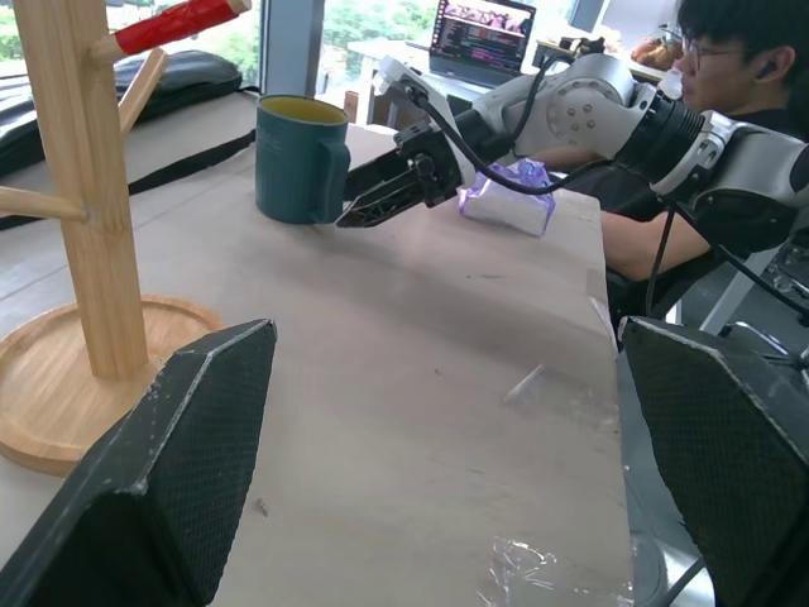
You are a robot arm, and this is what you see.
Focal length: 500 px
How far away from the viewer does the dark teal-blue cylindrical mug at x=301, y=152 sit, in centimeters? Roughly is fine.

41cm

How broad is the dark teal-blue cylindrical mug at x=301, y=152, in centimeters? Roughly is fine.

8cm

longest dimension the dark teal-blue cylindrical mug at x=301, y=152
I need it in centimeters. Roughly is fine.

11cm

